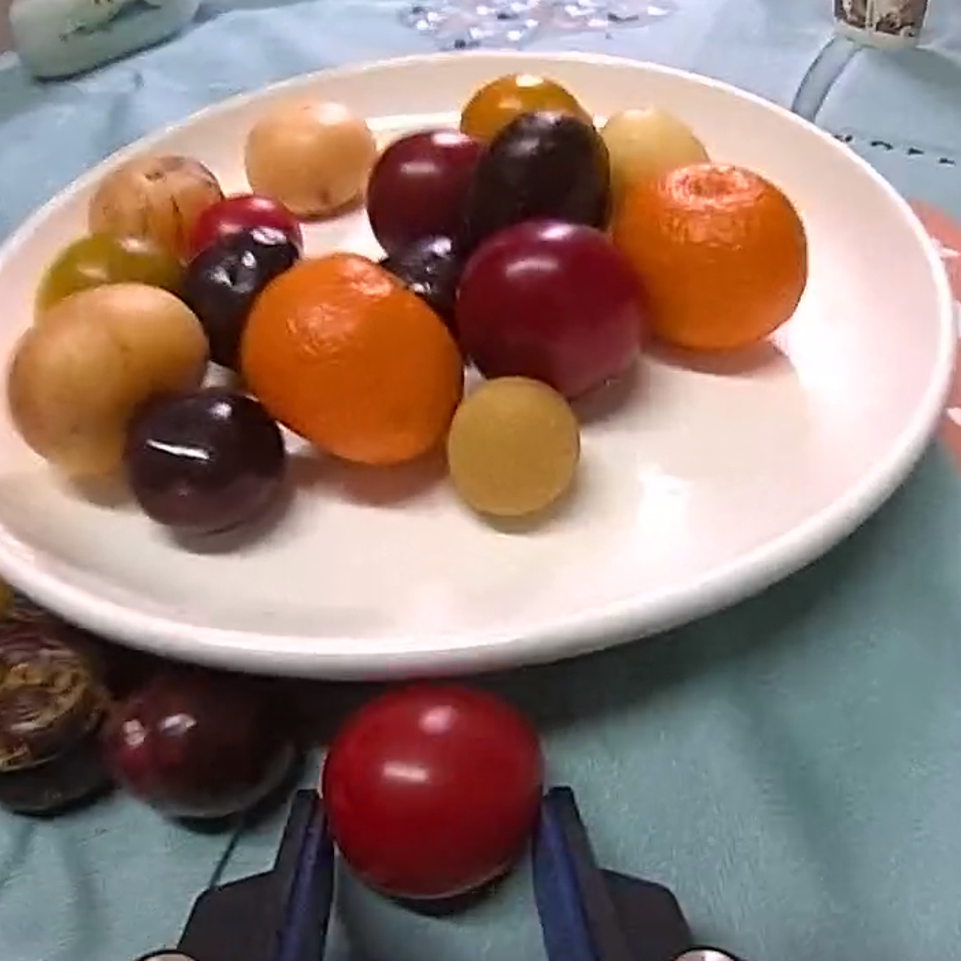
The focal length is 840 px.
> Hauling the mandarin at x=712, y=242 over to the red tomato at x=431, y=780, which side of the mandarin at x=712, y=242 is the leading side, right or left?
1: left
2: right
1
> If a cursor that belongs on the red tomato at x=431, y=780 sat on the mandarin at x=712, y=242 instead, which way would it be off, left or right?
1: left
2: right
2
